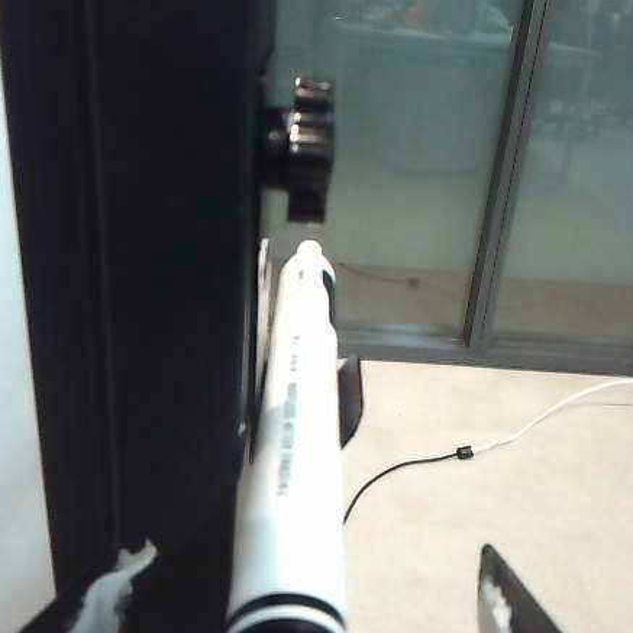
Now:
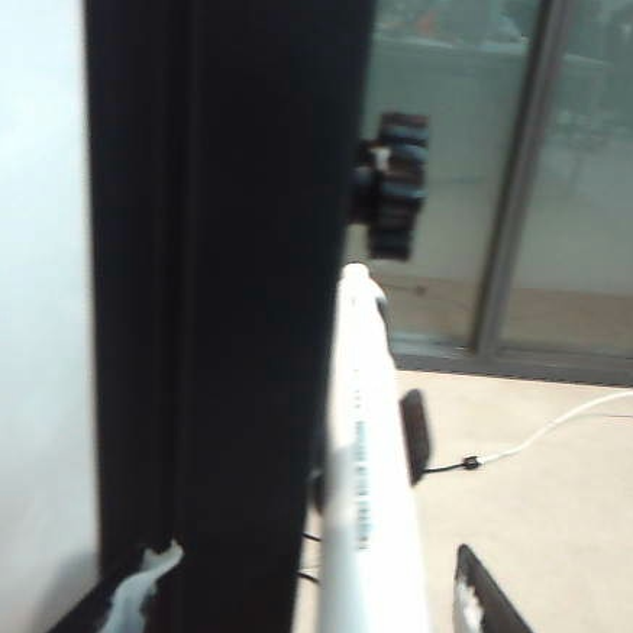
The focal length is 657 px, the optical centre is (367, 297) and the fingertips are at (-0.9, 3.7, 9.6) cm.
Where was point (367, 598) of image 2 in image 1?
[281, 537]
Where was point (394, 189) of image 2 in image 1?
[302, 149]
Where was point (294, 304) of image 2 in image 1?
[211, 265]
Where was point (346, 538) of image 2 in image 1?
[269, 485]
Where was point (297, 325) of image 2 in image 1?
[215, 285]
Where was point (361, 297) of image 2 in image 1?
[309, 270]
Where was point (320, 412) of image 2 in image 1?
[247, 370]
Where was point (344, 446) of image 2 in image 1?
[276, 406]
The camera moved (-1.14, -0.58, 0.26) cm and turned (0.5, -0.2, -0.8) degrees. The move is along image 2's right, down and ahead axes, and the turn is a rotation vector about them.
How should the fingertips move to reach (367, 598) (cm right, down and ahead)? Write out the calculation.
In image 1: (281, 537)
Lens distortion: small
Without the rotation = (281, 537) rotated by (-0.5, 0.2, 0.8) degrees = (280, 542)
Parallax in x = 280 - 367 = -87 px
Pixels from centre = 280 - 367 = -87 px
Depth = (focal length * move right - pixels from centre * move ahead) / parallax = (657 * (-1.14) - (-87) * 0.26) / (-87) = (-748.98 - (-22.62)) / (-87) = -726.36 / (-87) = 8.3 cm
Right of the camera = (x - centre x) * depth / focal length = (367 - 367) * 8.3 / 657 = 0.0 cm
Down from the camera = (y - centre y) * depth / focal length = (598 - 297) * 8.3 / 657 = 3.8 cm
From the fingertips = (right, down, depth) - fingertips = (0.0, 3.8, 8.3) - (-0.9, 3.7, 9.6) = (0.9, 0.1, -1.3) cm
Would closing now pinch that exact spot? yes
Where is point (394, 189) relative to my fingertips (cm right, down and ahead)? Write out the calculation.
In image 1: (302, 149)
Lens distortion: small
Without the rotation = (302, 149) rotated by (-0.5, 0.2, 0.8) degrees = (306, 154)
Parallax in x = 306 - 394 = -88 px
Pixels from centre = 306 - 367 = -61 px
Depth = (focal length * move right - pixels from centre * move ahead) / parallax = (657 * (-1.14) - (-61) * 0.26) / (-88) = (-748.98 - (-15.86)) / (-88) = -733.12 / (-88) = 8.3 cm
Right of the camera = (x - centre x) * depth / focal length = (394 - 367) * 8.3 / 657 = 0.3 cm
Down from the camera = (y - centre y) * depth / focal length = (189 - 297) * 8.3 / 657 = -1.4 cm
From the fingertips = (right, down, depth) - fingertips = (0.3, -1.4, 8.3) - (-0.9, 3.7, 9.6) = (1.2, -5.1, -1.3) cm
Would closing now pinch that exact spot? no
